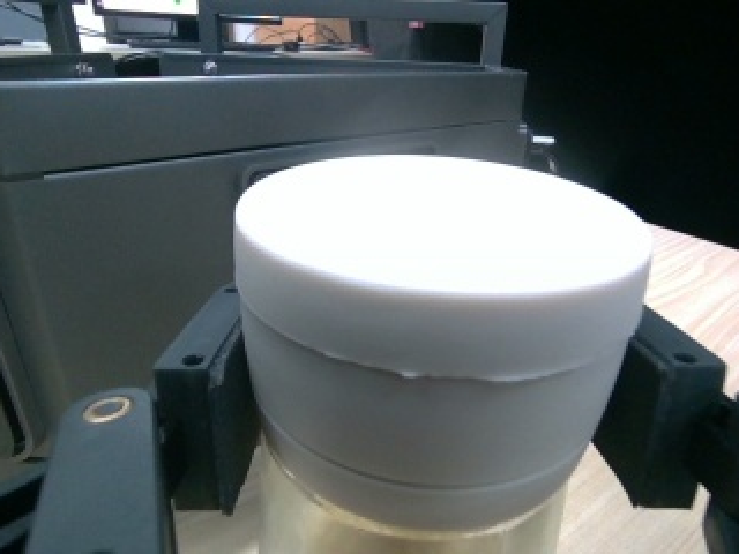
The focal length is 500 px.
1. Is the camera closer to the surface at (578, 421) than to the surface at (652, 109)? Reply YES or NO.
YES
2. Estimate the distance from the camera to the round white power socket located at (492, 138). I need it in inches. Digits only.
no round white power socket in this image
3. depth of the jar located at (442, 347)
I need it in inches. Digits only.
2.3
